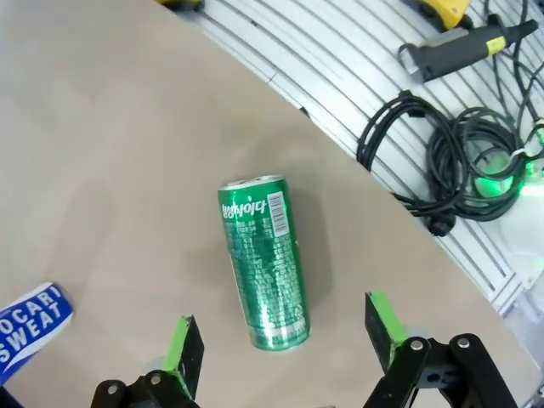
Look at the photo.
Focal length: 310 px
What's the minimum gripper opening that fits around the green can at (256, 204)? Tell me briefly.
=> I'd put it at 4.6 centimeters.
